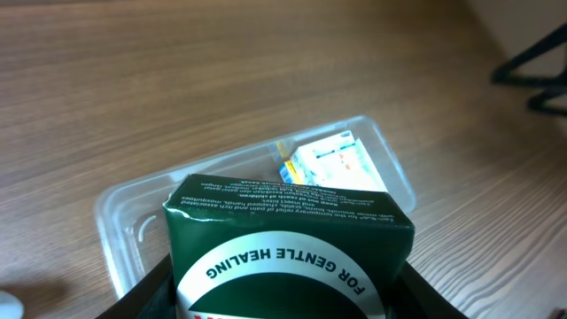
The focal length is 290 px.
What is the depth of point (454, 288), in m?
0.43
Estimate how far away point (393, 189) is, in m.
0.35
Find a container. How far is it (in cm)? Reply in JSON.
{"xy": [135, 231], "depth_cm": 31.7}
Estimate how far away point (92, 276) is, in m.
0.29
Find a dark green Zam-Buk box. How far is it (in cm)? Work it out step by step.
Location: (290, 251)
Edge pixels: (171, 245), (409, 251)
Size in the image = sqrt((409 - 171)^2 + (251 - 245)^2) = 238 px
Physical size ≈ 5.7 cm
Distance from the camera = focal length * physical size / size in the image = 290 * 5.7 / 238 = 6.9 cm
